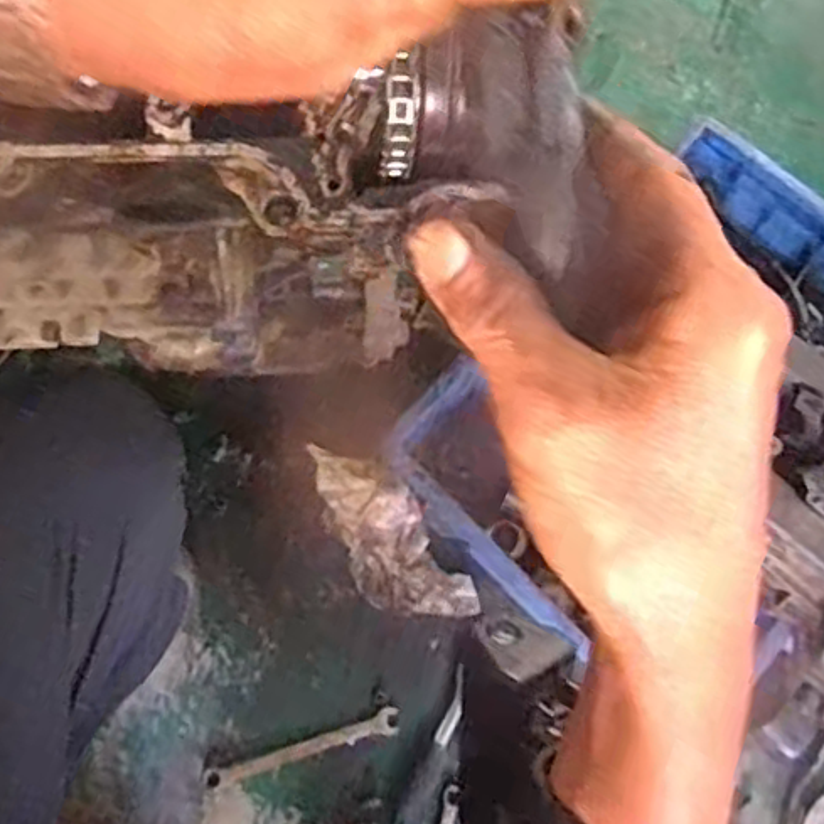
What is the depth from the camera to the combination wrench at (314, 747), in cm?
78.0
